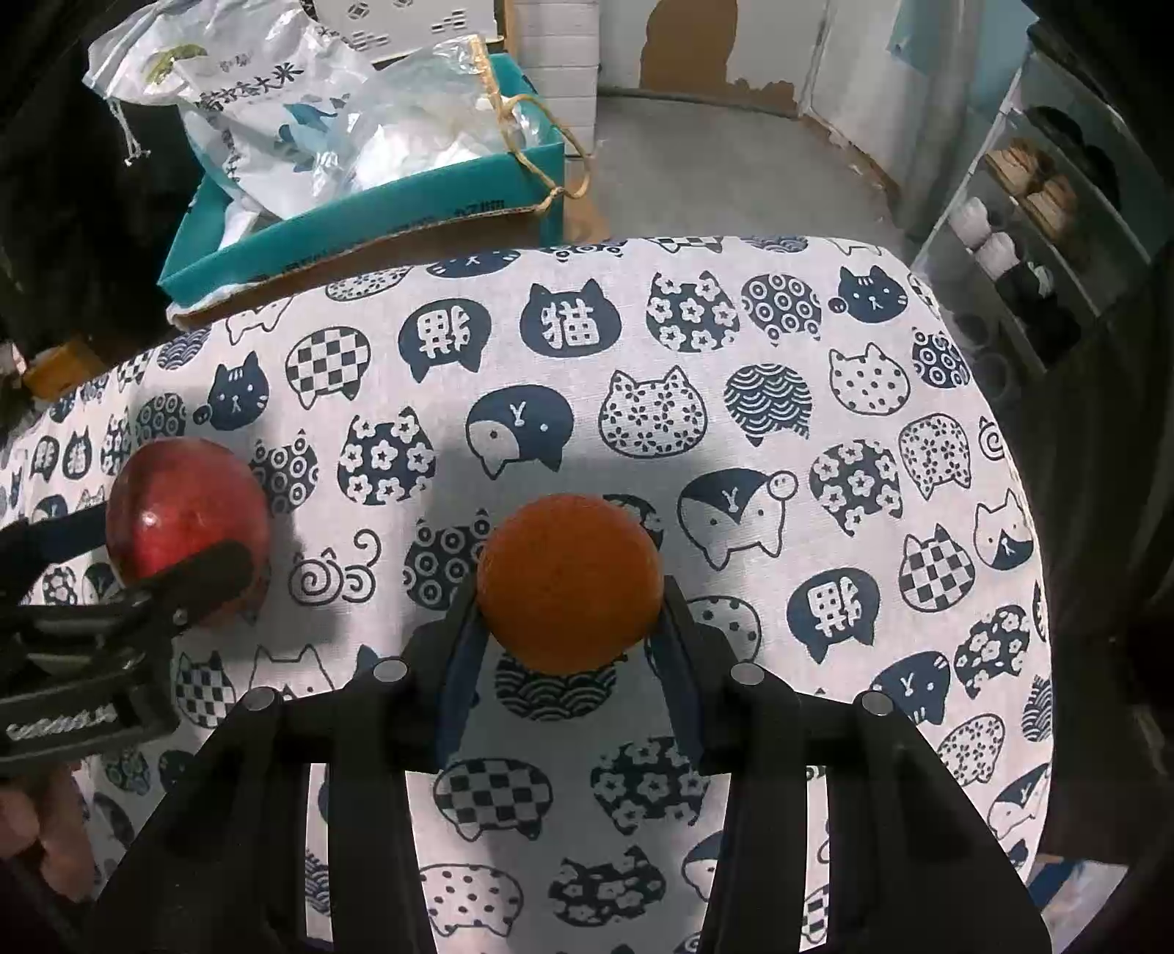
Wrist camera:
Query: With x set to the red apple at (181, 494)'s center column, would img[:, x:] contain the smaller orange at (569, 577)'s center?
Result: Yes
Query: If the red apple at (181, 494) gets towed away from the middle of the image, which side goes last, left or right?
Result: Right
